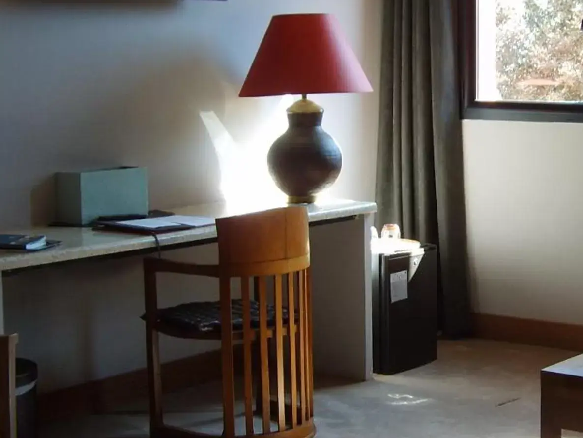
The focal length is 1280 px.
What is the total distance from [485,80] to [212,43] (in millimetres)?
1341

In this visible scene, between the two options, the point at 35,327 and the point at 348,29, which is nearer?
the point at 35,327

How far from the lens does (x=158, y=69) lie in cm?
462

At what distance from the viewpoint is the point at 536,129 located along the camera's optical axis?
17.3 feet

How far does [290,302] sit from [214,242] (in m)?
0.61

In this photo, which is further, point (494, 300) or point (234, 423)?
point (494, 300)

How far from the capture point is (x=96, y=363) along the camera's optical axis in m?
4.52

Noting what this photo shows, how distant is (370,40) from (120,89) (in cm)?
146

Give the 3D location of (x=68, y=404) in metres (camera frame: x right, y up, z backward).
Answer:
(-0.75, -0.63, -4.43)

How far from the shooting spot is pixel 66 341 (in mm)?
4398

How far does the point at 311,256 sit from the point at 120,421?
3.49 ft

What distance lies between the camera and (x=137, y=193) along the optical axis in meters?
4.35

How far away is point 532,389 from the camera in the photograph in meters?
4.64

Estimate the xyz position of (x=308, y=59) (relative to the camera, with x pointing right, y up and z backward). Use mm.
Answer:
(63, 574, -4592)

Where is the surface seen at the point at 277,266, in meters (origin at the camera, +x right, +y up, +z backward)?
(-0.04, -0.15, -3.96)

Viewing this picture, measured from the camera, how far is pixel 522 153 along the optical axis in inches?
210

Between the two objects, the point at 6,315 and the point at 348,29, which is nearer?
the point at 6,315

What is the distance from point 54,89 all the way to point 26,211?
414 mm

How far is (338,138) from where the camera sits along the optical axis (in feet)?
17.8

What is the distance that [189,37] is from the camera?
4716 mm

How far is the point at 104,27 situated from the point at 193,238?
888mm
